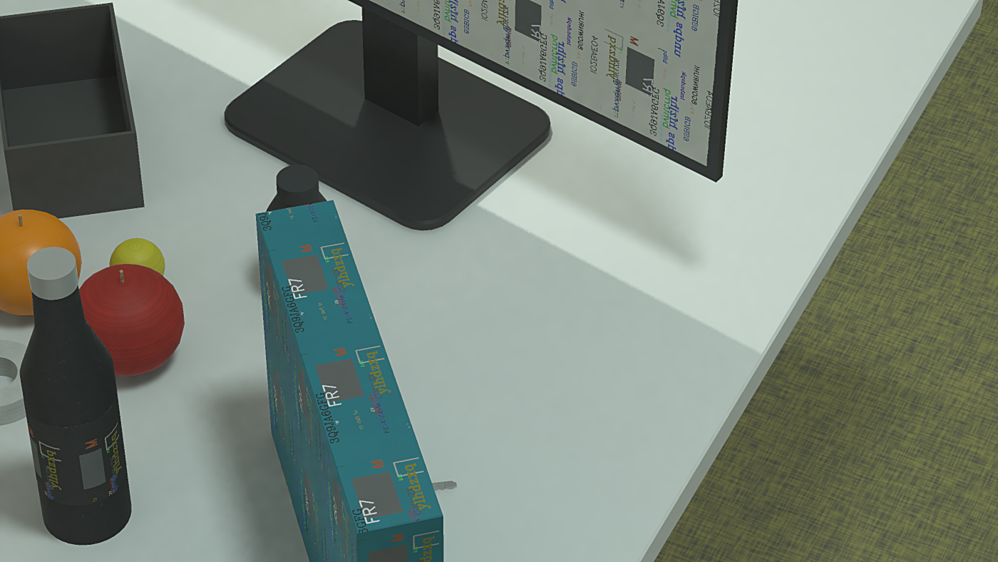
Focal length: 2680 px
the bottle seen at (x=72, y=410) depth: 1.71 metres
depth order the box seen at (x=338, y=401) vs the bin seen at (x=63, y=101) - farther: The bin
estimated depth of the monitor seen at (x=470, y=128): 2.10 metres
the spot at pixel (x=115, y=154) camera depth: 2.00 metres
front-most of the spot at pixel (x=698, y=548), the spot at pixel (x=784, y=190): The spot at pixel (x=784, y=190)
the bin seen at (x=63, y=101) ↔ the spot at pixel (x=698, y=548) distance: 1.03 metres
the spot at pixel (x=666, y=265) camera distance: 2.00 metres
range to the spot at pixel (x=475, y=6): 1.96 metres
